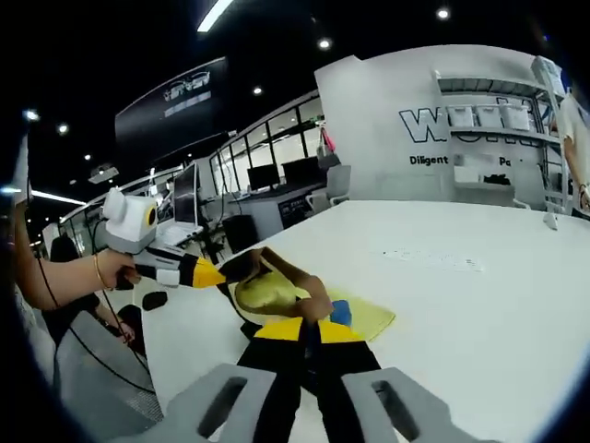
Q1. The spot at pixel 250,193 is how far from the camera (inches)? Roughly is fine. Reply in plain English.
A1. The spot at pixel 250,193 sits 113 in from the camera.

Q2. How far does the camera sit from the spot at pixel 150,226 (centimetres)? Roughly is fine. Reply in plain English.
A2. Relative to the camera, the spot at pixel 150,226 sits at a depth of 20 cm.

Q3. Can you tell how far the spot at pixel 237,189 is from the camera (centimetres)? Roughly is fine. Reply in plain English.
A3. From the viewpoint of this photo, the spot at pixel 237,189 is 550 cm away.

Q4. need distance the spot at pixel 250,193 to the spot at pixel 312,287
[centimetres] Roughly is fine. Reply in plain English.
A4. A string stretched from the spot at pixel 250,193 to the spot at pixel 312,287 would measure 293 cm.

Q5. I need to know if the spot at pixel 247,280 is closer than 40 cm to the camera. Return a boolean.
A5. True

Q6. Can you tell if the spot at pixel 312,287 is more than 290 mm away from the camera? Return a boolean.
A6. False

